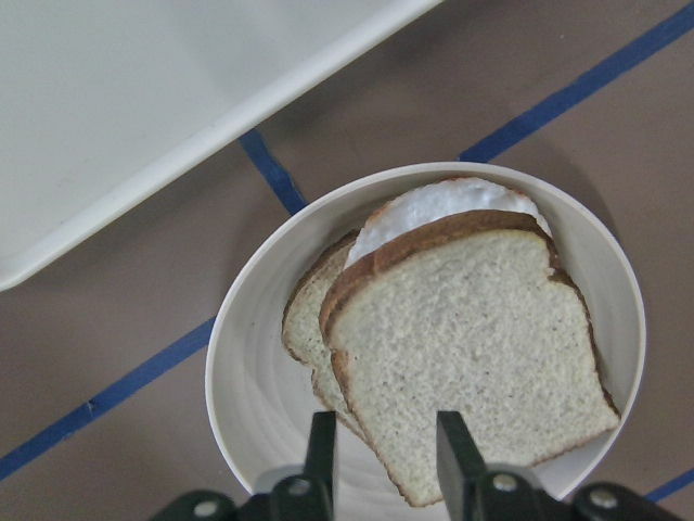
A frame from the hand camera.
Compute the x-y correction (end-effector frame, no approach) needed to point the gripper at the bread seen at (461, 317). Answer in cm. Roughly is fine.

right: 3 and up: 3

Does the direction the gripper faces take it within 3 cm of the plate seen at (261, 401)? Reply YES or NO.

NO.

